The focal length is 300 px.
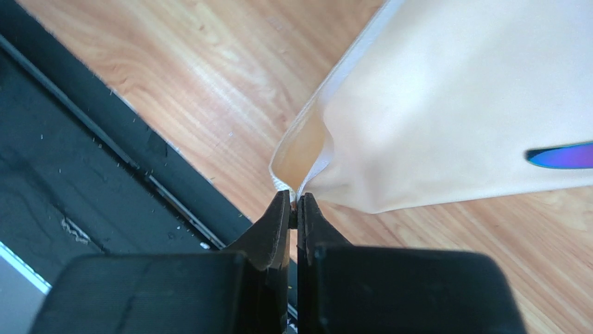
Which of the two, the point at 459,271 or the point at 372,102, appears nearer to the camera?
the point at 459,271

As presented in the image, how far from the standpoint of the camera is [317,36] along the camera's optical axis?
0.21 m

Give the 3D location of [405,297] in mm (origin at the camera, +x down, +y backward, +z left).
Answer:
(14, -31, -12)

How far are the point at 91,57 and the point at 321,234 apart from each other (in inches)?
9.11

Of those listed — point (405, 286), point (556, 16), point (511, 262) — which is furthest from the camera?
point (511, 262)

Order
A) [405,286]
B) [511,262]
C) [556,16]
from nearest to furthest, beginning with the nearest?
[405,286], [556,16], [511,262]

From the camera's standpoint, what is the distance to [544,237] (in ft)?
0.71

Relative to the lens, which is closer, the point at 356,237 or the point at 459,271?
the point at 459,271

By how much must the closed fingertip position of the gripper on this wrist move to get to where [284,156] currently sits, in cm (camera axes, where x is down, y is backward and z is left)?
(-2.4, -6.6, 0.6)

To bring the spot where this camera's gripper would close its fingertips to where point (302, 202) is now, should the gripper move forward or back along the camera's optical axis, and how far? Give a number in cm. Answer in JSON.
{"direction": "back", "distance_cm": 2.3}

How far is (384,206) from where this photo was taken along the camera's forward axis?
221 millimetres

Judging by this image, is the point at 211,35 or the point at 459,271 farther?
the point at 211,35

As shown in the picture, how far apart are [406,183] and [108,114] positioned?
0.24m

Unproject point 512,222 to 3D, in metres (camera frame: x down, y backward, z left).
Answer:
(0.042, -0.217, -0.161)

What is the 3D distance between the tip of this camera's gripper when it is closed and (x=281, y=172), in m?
0.07

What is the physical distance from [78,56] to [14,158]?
9.6 centimetres

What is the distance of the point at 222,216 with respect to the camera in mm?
240

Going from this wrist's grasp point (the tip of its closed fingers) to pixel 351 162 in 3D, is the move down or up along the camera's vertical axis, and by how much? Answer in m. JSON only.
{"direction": "up", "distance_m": 0.020}

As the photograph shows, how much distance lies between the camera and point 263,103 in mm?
219

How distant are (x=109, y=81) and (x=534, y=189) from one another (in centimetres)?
32.4

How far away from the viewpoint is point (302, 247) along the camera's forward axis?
0.272 feet

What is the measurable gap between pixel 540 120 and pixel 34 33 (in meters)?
0.38

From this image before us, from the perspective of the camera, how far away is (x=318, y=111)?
215mm

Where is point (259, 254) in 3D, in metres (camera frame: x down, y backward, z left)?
(0.022, -0.076, 0.008)

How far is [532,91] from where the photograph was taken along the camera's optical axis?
0.670ft

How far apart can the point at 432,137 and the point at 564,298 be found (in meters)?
0.16

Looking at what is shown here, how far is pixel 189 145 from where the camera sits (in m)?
0.23
